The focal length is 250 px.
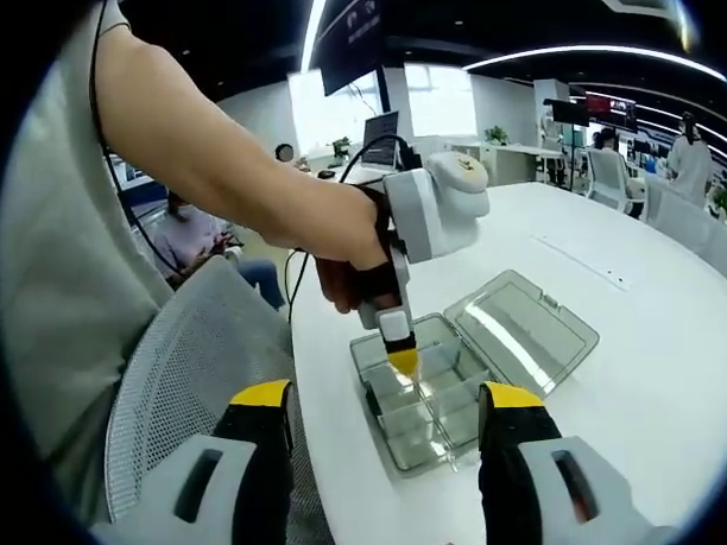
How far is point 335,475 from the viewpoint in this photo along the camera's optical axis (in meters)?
0.184

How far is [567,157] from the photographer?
2.599 metres

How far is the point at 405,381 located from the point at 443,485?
0.435 feet

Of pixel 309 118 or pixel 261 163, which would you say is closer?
pixel 261 163

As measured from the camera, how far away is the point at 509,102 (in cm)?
369.8

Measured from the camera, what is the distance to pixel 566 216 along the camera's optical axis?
1.980 ft

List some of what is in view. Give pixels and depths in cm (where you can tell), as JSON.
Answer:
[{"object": "box", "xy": [442, 412], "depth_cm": 21.8}, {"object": "grey mesh chair", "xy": [181, 376]}]

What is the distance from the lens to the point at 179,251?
3.441 feet

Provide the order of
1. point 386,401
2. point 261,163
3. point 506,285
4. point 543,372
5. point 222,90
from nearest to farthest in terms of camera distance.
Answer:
point 261,163 < point 543,372 < point 386,401 < point 506,285 < point 222,90

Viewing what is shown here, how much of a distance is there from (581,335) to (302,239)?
0.284 meters

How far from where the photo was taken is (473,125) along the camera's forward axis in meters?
3.955

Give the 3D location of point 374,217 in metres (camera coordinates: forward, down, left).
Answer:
(0.175, -0.039, -0.008)

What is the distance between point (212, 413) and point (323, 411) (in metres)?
0.127

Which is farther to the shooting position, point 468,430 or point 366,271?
point 468,430

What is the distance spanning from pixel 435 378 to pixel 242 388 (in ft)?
0.745

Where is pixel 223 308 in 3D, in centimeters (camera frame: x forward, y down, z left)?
(29.4, 4.7, 18.6)

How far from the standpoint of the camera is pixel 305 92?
3138 millimetres

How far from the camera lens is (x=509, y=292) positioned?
283 mm
